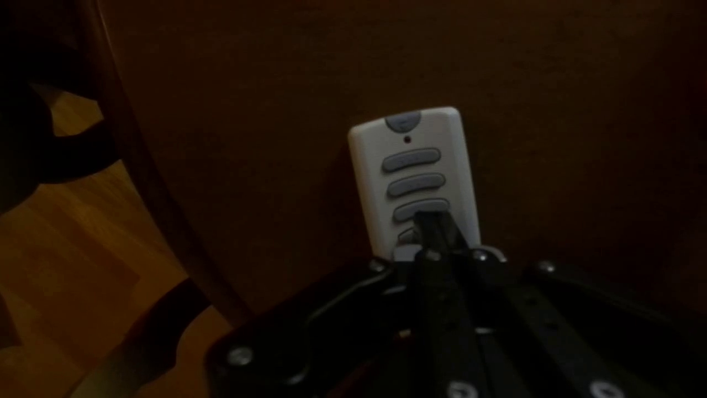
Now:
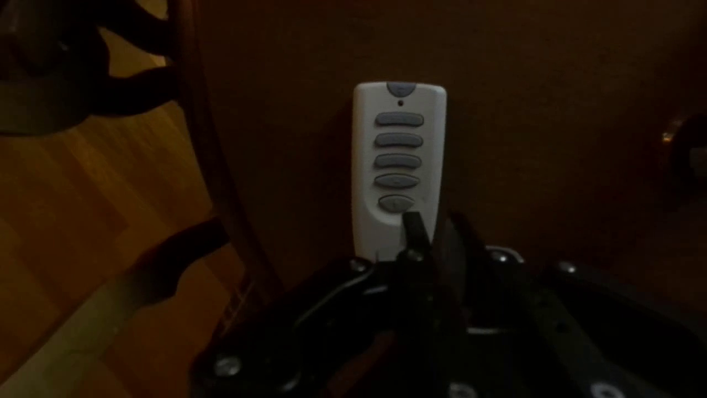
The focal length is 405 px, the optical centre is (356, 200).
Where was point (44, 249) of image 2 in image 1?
[63, 317]
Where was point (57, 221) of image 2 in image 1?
[69, 286]
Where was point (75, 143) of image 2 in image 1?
[70, 205]
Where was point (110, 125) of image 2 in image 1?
[100, 180]
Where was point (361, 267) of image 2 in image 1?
on the gripper
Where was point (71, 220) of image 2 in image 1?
[83, 282]
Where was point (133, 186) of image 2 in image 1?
[137, 236]
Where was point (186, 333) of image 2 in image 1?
hidden
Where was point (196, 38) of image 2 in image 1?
[115, 77]
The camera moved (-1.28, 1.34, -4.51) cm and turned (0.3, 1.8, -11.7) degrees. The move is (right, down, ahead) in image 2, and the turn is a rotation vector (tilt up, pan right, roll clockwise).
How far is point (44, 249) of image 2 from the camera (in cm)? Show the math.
Same point in image 1: (63, 317)
Lens distortion: small
Without the rotation = (63, 317) rotated by (-0.3, -1.8, 11.7) degrees = (24, 257)
Parallax in x = 24 - 44 = -20 px
Pixels from centre = 24 - 356 = -332 px
Depth = (focal length * move right - pixels from centre * move ahead) / parallax = (405 * (-1.28) - (-332) * (-4.51)) / (-20) = (-518.4 - 1497.32) / (-20) = -2015.72 / (-20) = 100.8 cm
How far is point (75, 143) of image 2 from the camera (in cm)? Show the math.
Same point in image 1: (70, 205)
Lens distortion: small
Without the rotation = (70, 205) rotated by (-0.3, -1.8, 11.7) degrees = (56, 147)
Parallax in x = 56 - 75 = -19 px
Pixels from centre = 56 - 356 = -300 px
Depth = (focal length * move right - pixels from centre * move ahead) / parallax = (405 * (-1.28) - (-300) * (-4.51)) / (-19) = (-518.4 - 1353) / (-19) = -1871.4 / (-19) = 98.5 cm
